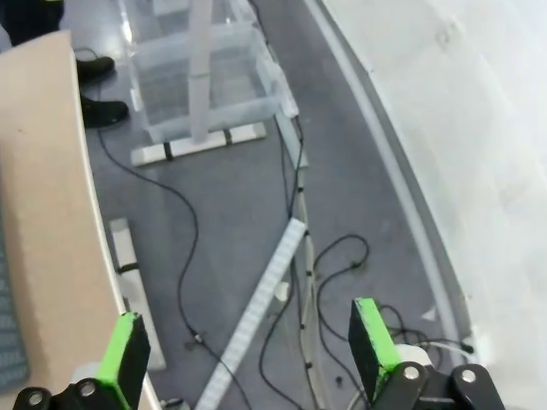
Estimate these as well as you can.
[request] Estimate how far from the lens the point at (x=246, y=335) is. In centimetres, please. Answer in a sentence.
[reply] Looking through the camera, the point at (x=246, y=335) is about 115.2 centimetres away.
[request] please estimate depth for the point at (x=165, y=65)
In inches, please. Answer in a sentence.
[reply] The point at (x=165, y=65) lies at roughly 53.7 inches from the camera.
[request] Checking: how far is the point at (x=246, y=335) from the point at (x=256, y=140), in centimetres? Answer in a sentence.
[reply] A string stretched from the point at (x=246, y=335) to the point at (x=256, y=140) would measure 72.3 centimetres.
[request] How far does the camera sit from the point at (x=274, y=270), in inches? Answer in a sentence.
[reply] The point at (x=274, y=270) has a depth from the camera of 48.3 inches.
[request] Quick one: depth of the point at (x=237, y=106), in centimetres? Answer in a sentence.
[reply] The estimated depth of the point at (x=237, y=106) from the camera is 125.7 centimetres.
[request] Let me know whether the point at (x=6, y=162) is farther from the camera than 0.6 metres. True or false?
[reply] False
